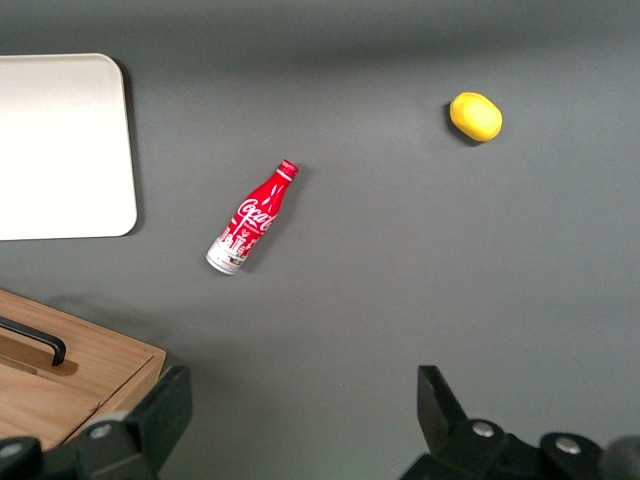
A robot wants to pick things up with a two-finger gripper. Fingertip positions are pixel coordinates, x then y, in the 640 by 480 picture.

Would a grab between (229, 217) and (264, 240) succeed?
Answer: Yes

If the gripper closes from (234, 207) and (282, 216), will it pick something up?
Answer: Yes

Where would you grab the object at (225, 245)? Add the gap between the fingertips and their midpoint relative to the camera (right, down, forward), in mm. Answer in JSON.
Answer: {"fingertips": [[237, 201], [275, 229]], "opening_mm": 72, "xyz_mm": [-105, -38, 594]}

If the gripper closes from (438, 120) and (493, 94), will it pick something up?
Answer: Yes

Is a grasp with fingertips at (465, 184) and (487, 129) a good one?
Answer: No

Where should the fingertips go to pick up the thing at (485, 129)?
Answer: [[446, 130], [498, 105]]

